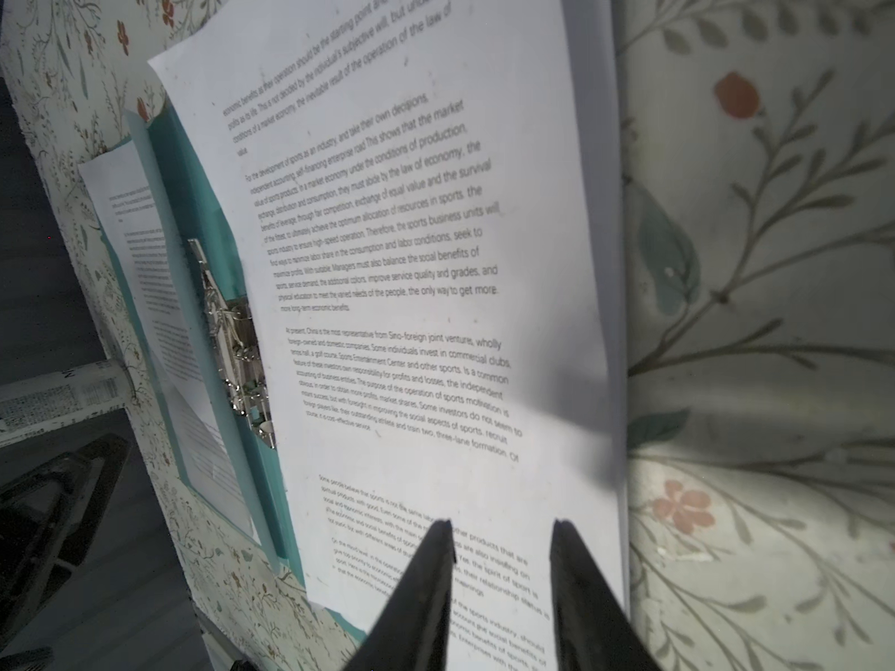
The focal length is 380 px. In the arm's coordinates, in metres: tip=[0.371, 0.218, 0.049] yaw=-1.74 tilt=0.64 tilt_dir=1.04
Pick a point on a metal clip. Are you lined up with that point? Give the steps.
Metal clip: at (232, 331)
Spot straight below the gripper: (558, 470)
Gap right in the picture ≈ -0.198 m
Gap up in the picture ≈ 0.016 m
Picture right, in the arm's axes = (cos(yaw), sin(yaw)) = (cos(-1.74), sin(-1.74)) = (-0.168, -0.986)
Picture up, in the arm's axes = (-sin(yaw), cos(yaw)) = (0.986, -0.168)
Move = gap right * picture right + gap up * picture up = -0.198 * (-0.168, -0.986) + 0.016 * (0.986, -0.168) = (0.049, 0.193) m
New position = tip + move = (0.371, 0.218) + (0.049, 0.193) = (0.420, 0.411) m
Length of the move = sqrt(0.049^2 + 0.193^2) = 0.199 m
Lined up (within 0.02 m)? 0.199 >= 0.02, so no
